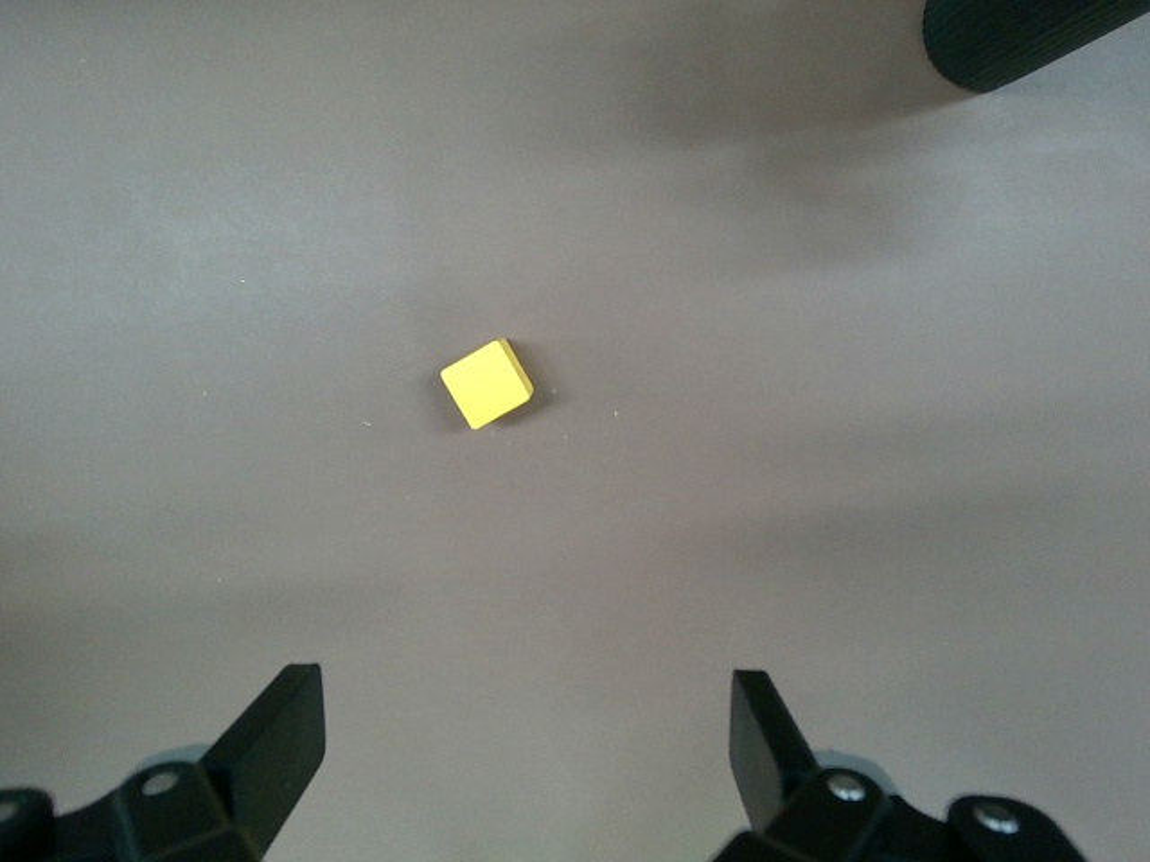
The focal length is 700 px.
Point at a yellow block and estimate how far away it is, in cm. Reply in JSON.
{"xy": [489, 385], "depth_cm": 50.0}
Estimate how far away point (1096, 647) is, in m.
0.595
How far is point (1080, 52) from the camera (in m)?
0.508
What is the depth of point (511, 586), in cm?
58.4
